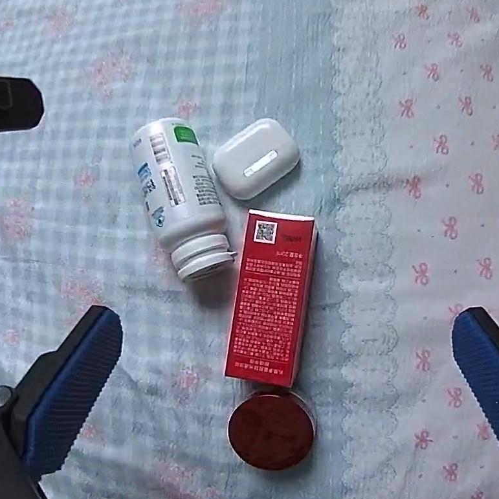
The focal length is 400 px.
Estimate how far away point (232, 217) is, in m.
0.282
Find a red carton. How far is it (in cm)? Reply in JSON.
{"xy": [274, 301], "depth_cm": 23.0}
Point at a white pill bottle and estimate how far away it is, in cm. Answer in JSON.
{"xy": [180, 204], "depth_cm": 24.3}
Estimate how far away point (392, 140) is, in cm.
28.2
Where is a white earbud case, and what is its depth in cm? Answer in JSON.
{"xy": [256, 158], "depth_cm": 27.3}
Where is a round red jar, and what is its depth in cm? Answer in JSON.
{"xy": [272, 430], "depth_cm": 21.1}
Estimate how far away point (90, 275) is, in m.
0.281
